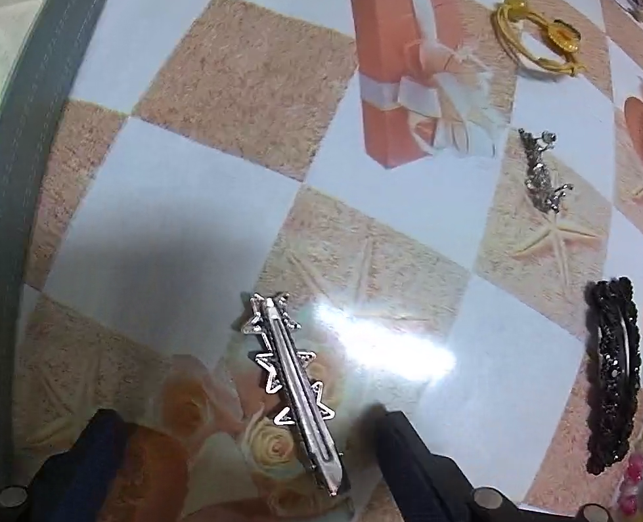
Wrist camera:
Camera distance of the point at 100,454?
0.080m.
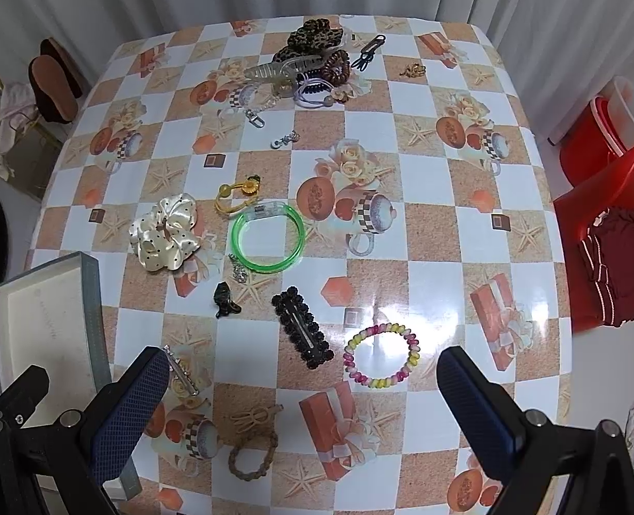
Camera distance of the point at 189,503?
0.246m.
